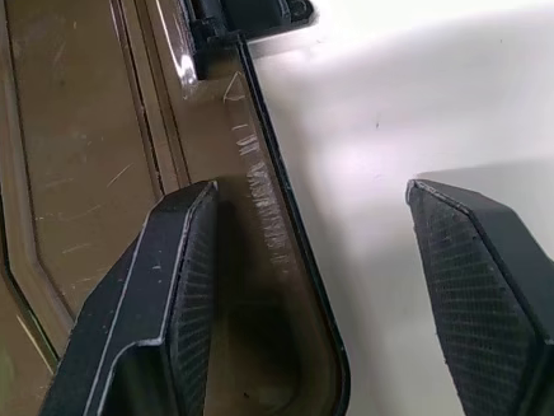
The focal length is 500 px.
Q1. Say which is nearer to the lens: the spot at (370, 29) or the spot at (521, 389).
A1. spot at (521, 389)

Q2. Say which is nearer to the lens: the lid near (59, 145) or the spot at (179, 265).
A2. spot at (179, 265)

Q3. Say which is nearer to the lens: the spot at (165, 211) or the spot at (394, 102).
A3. spot at (165, 211)

